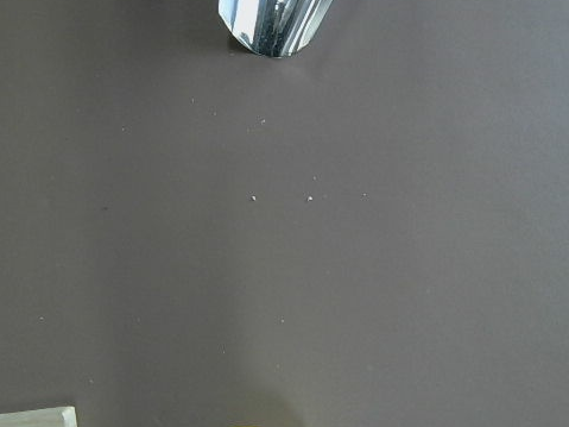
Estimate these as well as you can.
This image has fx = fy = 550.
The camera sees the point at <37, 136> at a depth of 405 mm.
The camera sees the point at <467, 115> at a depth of 381 mm.
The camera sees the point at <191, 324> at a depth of 392 mm.
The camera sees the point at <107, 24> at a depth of 403 mm.
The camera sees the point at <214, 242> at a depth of 393 mm.
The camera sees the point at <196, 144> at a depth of 395 mm.
